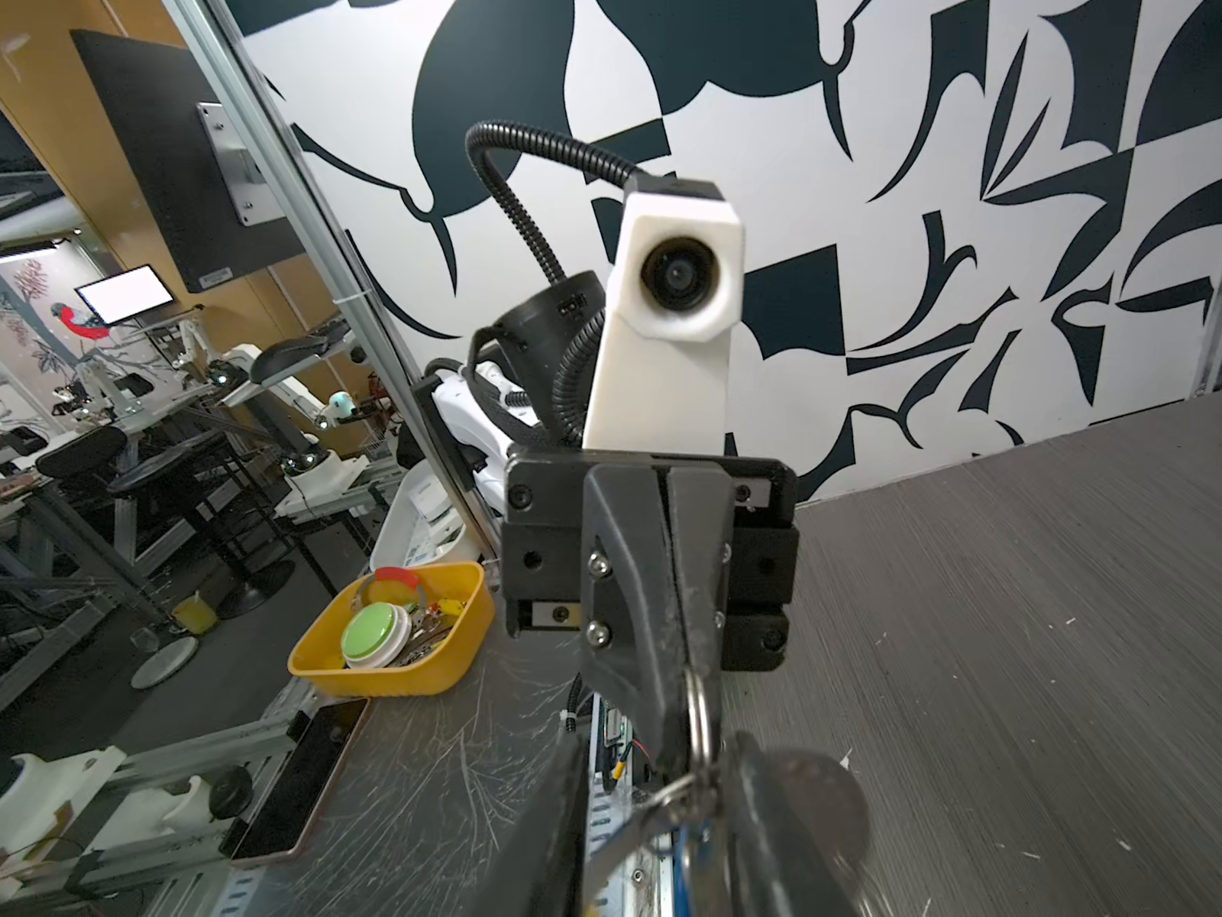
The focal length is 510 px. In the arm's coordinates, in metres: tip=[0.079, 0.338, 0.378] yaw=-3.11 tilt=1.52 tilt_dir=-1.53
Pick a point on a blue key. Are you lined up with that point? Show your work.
Blue key: pixel (686, 863)
Going straight down, the gripper lands: below the image
Offset right in the image: about 0.009 m
Offset up in the image: about -0.024 m, ignoring height (the point only appears above the landing spot because of the viewpoint)
Image right, in the arm's axes = (cos(yaw), sin(yaw)) = (cos(-3.11), sin(-3.11)) = (-1.000, -0.032)
Image up, in the arm's axes = (-sin(yaw), cos(yaw)) = (0.032, -1.000)
Move = offset right * image right + offset up * image up = 0.009 * (-1.000, -0.032) + (-0.024) * (0.032, -1.000) = (-0.010, 0.024) m
Goal = tip + move = (0.079, 0.338) + (-0.010, 0.024) = (0.069, 0.362) m
Length of the move = sqrt((-0.010)^2 + 0.024^2) = 0.026 m
Lined up (within 0.02 m)? 0.026 >= 0.02, so no
